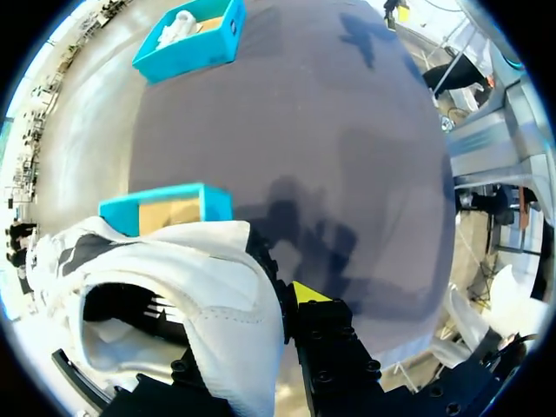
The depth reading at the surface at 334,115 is 37.7 cm.
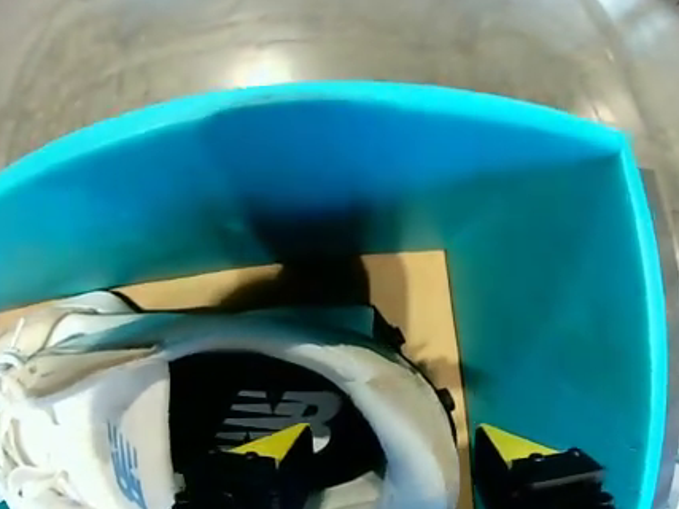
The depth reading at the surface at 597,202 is 7.8 cm.
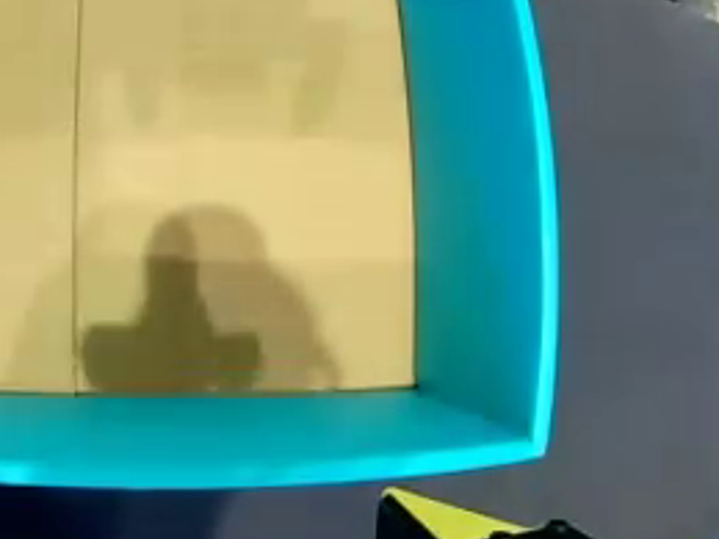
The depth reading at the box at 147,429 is 24.9 cm.
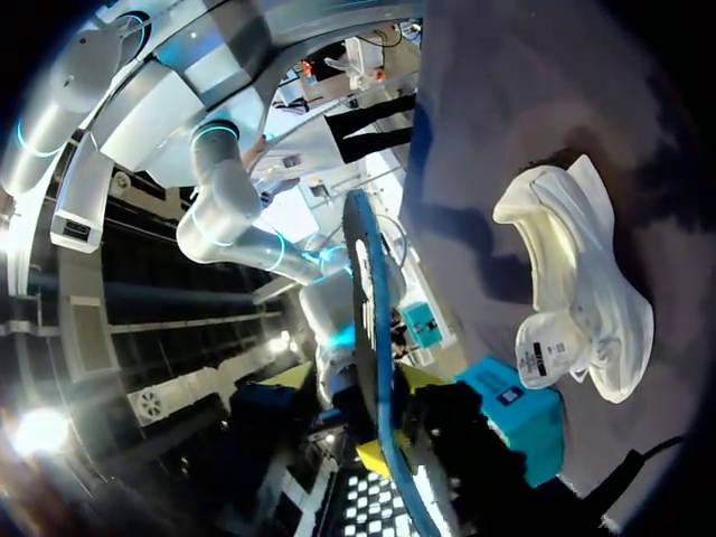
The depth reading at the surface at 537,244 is 19.0 cm.
